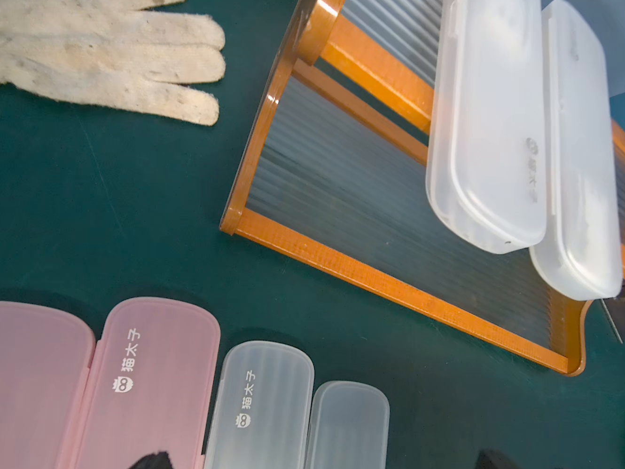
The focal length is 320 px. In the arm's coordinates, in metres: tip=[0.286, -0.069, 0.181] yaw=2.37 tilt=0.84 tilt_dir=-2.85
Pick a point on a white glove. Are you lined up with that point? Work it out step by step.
White glove: at (63, 37)
Where the gripper would land if lowered vertically: (223, 401)
Error right in the picture ≈ -0.126 m
Error up in the picture ≈ 0.236 m
Picture right, in the arm's axes = (cos(yaw), sin(yaw)) = (cos(2.37), sin(2.37)) = (-0.717, 0.697)
Picture up, in the arm's axes = (-sin(yaw), cos(yaw)) = (-0.697, -0.717)
Move = error right × picture right + error up × picture up = -0.126 × (-0.717, 0.697) + 0.236 × (-0.697, -0.717) = (-0.074, -0.257) m
Goal = tip + move = (0.286, -0.069) + (-0.074, -0.257) = (0.212, -0.326) m
Length of the move = √((-0.074)² + (-0.257)²) = 0.267 m
Lined up (within 0.02 m)? 0.267 ≥ 0.02, so no
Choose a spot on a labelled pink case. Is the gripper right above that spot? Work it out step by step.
Labelled pink case: at (25, 419)
Where the gripper would land if lowered vertically: (223, 401)
Error right in the picture ≈ -0.112 m
Error up in the picture ≈ -0.004 m
Picture right, in the arm's axes = (cos(yaw), sin(yaw)) = (cos(2.37), sin(2.37)) = (-0.717, 0.697)
Picture up, in the arm's axes = (-sin(yaw), cos(yaw)) = (-0.697, -0.717)
Move = error right × picture right + error up × picture up = -0.112 × (-0.717, 0.697) + (-0.004) × (-0.697, -0.717) = (0.083, -0.075) m
Goal = tip + move = (0.286, -0.069) + (0.083, -0.075) = (0.369, -0.144) m
Length of the move = √(0.083² + (-0.075)²) = 0.112 m
Lined up (within 0.02 m)? 0.112 ≥ 0.02, so no
